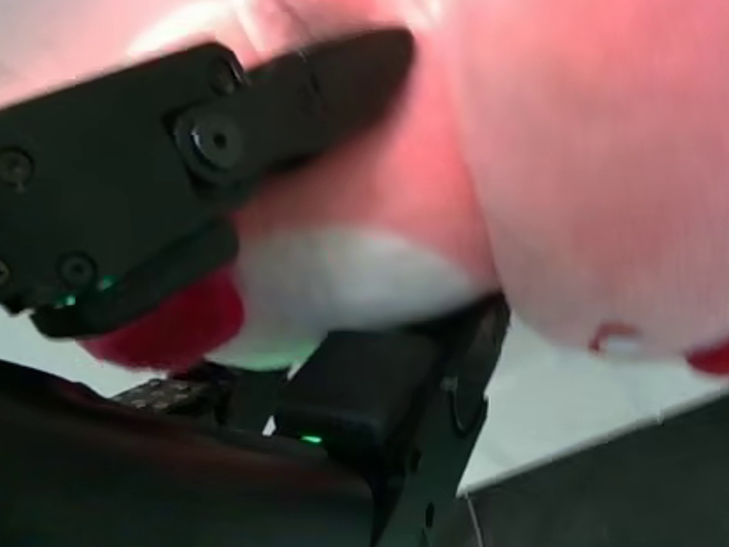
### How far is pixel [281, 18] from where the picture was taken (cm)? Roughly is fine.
Approximately 11 cm.

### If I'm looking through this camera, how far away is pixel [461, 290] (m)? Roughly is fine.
I'd estimate 0.12 m.

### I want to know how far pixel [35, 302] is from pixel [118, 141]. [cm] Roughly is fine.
2 cm or so.

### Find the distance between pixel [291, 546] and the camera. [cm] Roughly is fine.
Around 8 cm.

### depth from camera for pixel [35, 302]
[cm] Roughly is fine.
Somewhere near 8 cm.

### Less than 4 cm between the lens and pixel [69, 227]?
no

